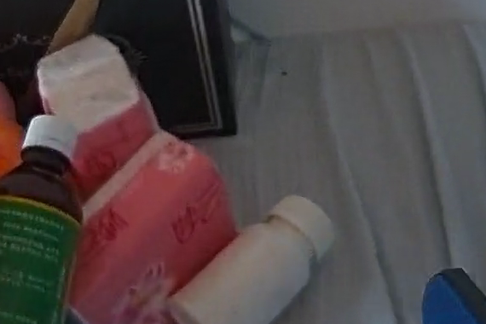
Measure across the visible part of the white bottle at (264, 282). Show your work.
Real size: about 4.8 cm
Edges: (229, 245), (288, 307)
Size in pixels = sqrt((288 - 229)^2 + (307 - 245)^2) = 86 px
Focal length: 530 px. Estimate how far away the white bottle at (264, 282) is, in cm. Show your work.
Distance = focal length * real size / size in pixels = 530 * 4.8 / 86 = 29.6 cm
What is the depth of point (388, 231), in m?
0.324
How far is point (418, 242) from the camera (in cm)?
31.5
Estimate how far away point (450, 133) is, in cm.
37.1
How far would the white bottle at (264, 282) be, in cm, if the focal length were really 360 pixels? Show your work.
Distance = focal length * real size / size in pixels = 360 * 4.8 / 86 = 20.1 cm
